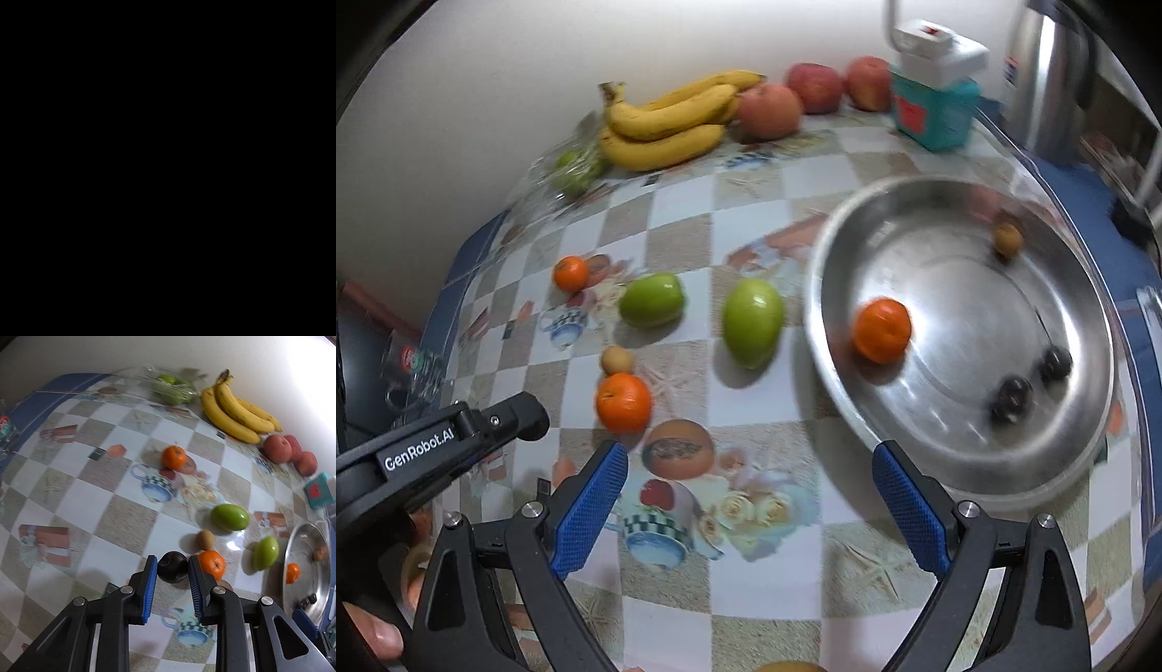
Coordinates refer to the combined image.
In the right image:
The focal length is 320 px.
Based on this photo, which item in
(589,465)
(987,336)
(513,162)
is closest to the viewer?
(589,465)

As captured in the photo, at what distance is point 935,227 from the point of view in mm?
203

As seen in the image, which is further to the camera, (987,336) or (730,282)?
(730,282)

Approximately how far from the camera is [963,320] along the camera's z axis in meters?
0.177

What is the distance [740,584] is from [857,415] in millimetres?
121

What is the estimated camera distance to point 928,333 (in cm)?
18.1

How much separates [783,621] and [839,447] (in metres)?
0.113

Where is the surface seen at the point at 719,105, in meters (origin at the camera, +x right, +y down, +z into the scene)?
(-0.031, -0.279, 0.272)

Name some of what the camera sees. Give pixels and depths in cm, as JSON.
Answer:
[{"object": "metal pan", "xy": [970, 486], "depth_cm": 12.4}]

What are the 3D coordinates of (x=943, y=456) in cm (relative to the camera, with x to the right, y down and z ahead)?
(11.2, 5.7, 14.9)

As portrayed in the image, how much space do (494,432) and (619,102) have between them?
406mm

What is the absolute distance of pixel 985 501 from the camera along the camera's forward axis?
0.358 ft

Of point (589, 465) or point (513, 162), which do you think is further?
point (513, 162)

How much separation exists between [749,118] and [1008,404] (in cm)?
34.4

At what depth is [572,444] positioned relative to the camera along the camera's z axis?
0.712 feet

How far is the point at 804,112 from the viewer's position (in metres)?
0.308

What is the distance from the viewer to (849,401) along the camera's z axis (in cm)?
14.8

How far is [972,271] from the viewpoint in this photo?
0.612 ft
